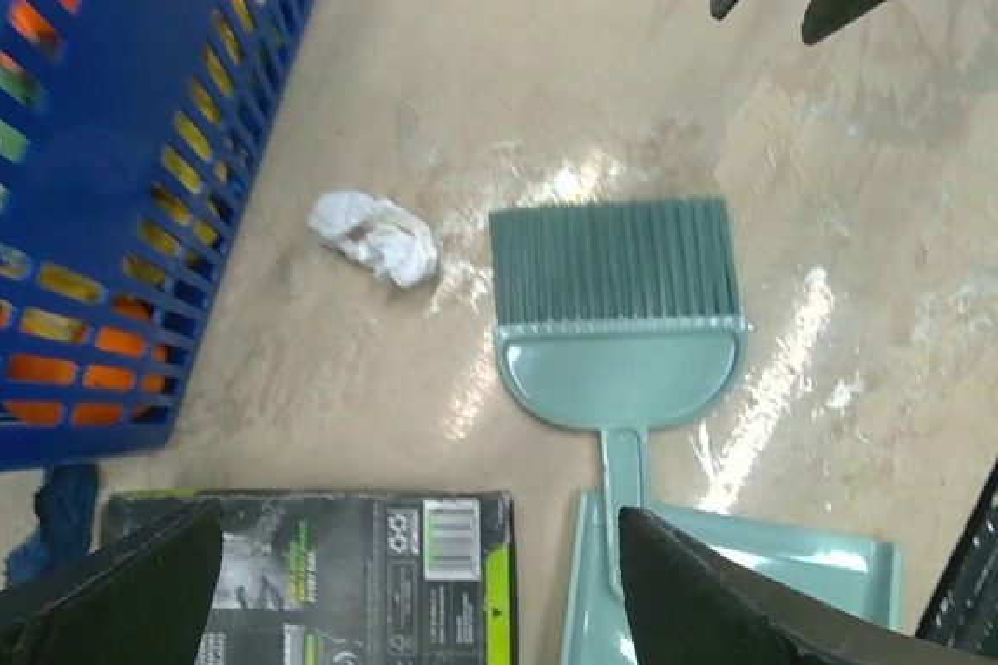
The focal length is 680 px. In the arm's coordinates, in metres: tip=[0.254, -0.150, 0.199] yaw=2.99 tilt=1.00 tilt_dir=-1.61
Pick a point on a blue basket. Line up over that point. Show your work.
Blue basket: pixel (108, 228)
Spot straight below the gripper: (479, 515)
Error right in the picture ≈ -0.131 m
Error up in the picture ≈ 0.104 m
Picture right, in the arm's axes = (cos(yaw), sin(yaw)) = (cos(2.99), sin(2.99)) = (-0.989, 0.151)
Picture up, in the arm's axes = (-sin(yaw), cos(yaw)) = (-0.151, -0.989)
Move = error right × picture right + error up × picture up = -0.131 × (-0.989, 0.151) + 0.104 × (-0.151, -0.989) = (0.114, -0.123) m
New position = tip + move = (0.254, -0.150) + (0.114, -0.123) = (0.368, -0.273) m
Distance to move = √(0.114² + (-0.123)²) = 0.168 m
Lined up to begin with (within 0.02 m)? 0.168 ≥ 0.02, so no
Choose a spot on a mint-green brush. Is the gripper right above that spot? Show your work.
Mint-green brush: pixel (622, 329)
Spot straight below the gripper: (479, 515)
Error right in the picture ≈ 0.065 m
Error up in the picture ≈ 0.091 m
Picture right, in the arm's axes = (cos(yaw), sin(yaw)) = (cos(2.99), sin(2.99)) = (-0.989, 0.151)
Picture up, in the arm's axes = (-sin(yaw), cos(yaw)) = (-0.151, -0.989)
Move = error right × picture right + error up × picture up = 0.065 × (-0.989, 0.151) + 0.091 × (-0.151, -0.989) = (-0.078, -0.080) m
New position = tip + move = (0.254, -0.150) + (-0.078, -0.080) = (0.176, -0.230) m
Distance to move = √((-0.078)² + (-0.080)²) = 0.112 m
Lined up (within 0.02 m)? 0.112 ≥ 0.02, so no
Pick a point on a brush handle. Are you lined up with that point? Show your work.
Brush handle: pixel (625, 459)
Spot straight below the gripper: (479, 515)
Error right in the picture ≈ 0.065 m
Error up in the picture ≈ 0.027 m
Picture right, in the arm's axes = (cos(yaw), sin(yaw)) = (cos(2.99), sin(2.99)) = (-0.989, 0.151)
Picture up, in the arm's axes = (-sin(yaw), cos(yaw)) = (-0.151, -0.989)
Move = error right × picture right + error up × picture up = 0.065 × (-0.989, 0.151) + 0.027 × (-0.151, -0.989) = (-0.068, -0.017) m
New position = tip + move = (0.254, -0.150) + (-0.068, -0.017) = (0.186, -0.167) m
Distance to move = √((-0.068)² + (-0.017)²) = 0.070 m
Lined up (within 0.02 m)? 0.070 ≥ 0.02, so no
